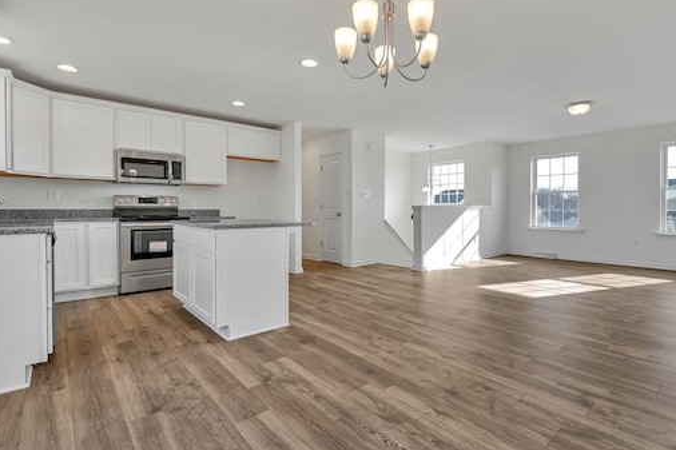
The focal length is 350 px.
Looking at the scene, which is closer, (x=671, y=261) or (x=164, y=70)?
(x=164, y=70)

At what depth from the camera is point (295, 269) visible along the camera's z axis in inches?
225

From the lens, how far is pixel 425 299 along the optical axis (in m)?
4.03

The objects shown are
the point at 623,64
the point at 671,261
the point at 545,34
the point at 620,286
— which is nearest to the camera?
the point at 545,34

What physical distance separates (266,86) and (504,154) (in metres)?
5.92

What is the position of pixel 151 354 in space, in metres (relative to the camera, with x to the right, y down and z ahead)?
(-1.34, 0.93, 2.66)

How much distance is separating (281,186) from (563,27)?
4448 millimetres

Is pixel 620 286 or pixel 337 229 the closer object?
pixel 620 286

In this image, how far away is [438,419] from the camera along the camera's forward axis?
177 cm

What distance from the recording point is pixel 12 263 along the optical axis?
2.21 m

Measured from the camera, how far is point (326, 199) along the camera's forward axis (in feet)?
22.4

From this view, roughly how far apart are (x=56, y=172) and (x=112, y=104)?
1031mm

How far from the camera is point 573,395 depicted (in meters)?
1.96

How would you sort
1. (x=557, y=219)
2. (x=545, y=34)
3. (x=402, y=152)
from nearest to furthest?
(x=545, y=34) → (x=557, y=219) → (x=402, y=152)

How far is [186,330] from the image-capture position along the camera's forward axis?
10.4 ft

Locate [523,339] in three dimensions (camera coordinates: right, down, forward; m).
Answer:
(1.50, 0.92, 2.78)

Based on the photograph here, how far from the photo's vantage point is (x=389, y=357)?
2.51 m

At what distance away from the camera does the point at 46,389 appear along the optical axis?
2.19 meters

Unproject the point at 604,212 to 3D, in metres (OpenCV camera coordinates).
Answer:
(5.03, -0.23, 6.32)

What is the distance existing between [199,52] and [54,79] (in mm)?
2019

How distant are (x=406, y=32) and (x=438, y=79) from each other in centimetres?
118

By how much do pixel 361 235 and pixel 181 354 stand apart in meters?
4.18

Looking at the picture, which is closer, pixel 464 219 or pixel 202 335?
pixel 202 335
